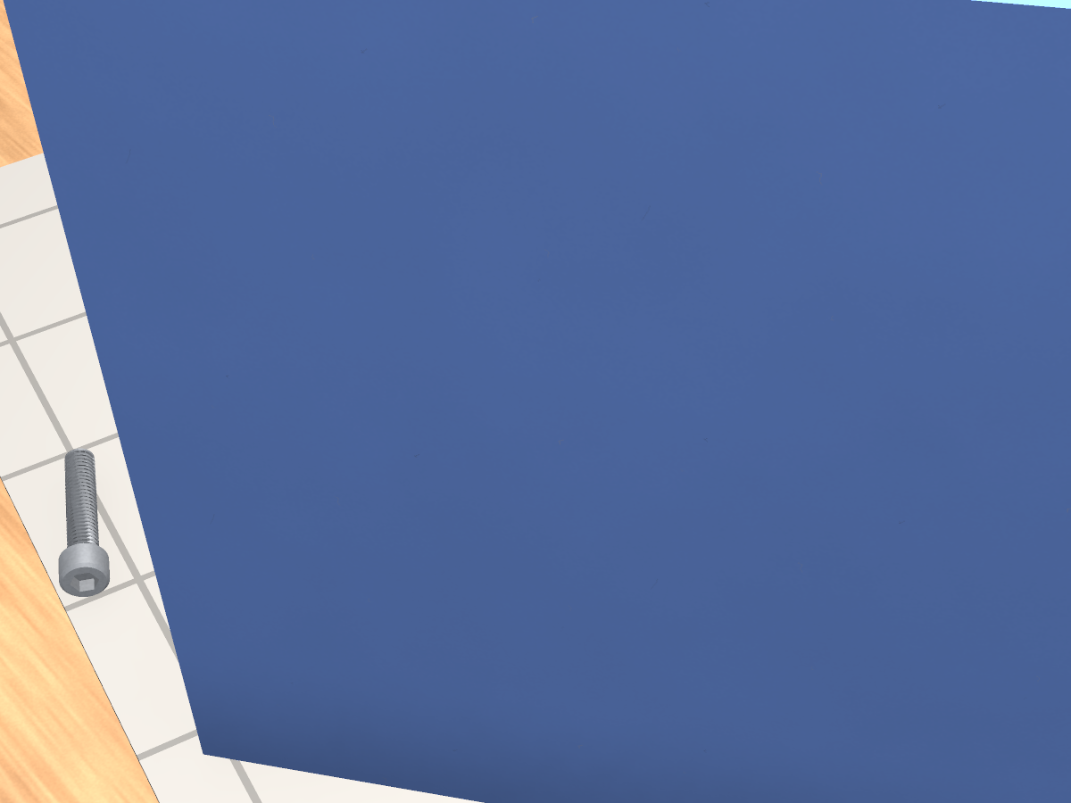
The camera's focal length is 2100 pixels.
<question>Given the bolt at 82,530 and point 605,62, return the one farther from the camera.
A. the bolt at 82,530 B. point 605,62</question>
<answer>A</answer>
<question>Given point 345,487 and point 977,221, return the one farther from the camera.
A. point 345,487 B. point 977,221</question>
<answer>A</answer>
<question>Given point 585,688 and point 92,665, return the one farther from the camera.
A. point 585,688 B. point 92,665</question>
<answer>B</answer>
<question>Given point 544,383 and point 95,381, return the one farther from the camera.
A. point 544,383 B. point 95,381</question>
<answer>B</answer>
<question>Measure how far point 345,487 and the bolt at 82,530 are from each other.
A. 14.2 centimeters B. 33.1 centimeters C. 21.6 centimeters</question>
<answer>A</answer>
